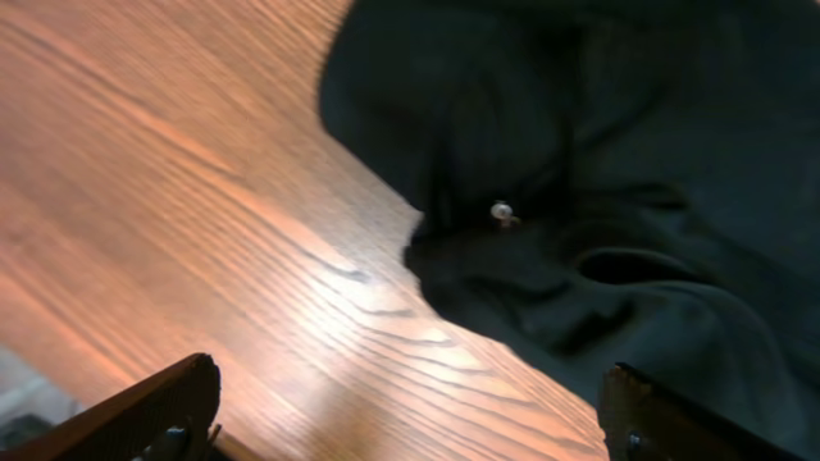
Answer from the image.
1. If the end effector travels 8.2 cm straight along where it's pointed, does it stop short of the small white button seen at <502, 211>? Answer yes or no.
yes
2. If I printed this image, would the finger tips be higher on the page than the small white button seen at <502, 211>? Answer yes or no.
no
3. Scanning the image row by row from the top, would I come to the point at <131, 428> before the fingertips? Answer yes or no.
no
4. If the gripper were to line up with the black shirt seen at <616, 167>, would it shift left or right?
right
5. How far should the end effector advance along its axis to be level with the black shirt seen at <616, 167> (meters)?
0.127
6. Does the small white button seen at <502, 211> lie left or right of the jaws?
right
